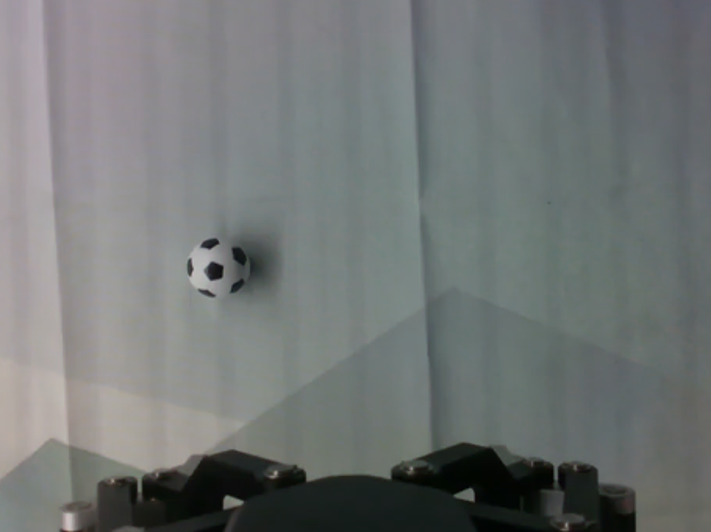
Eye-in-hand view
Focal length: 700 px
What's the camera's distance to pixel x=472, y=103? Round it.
The range from the camera to pixel x=472, y=103 is 17in.

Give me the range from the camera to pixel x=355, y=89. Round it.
In camera coordinates, pixel x=355, y=89 has a depth of 17in.

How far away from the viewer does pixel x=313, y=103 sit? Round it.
From the lens, pixel x=313, y=103 is about 17in away.

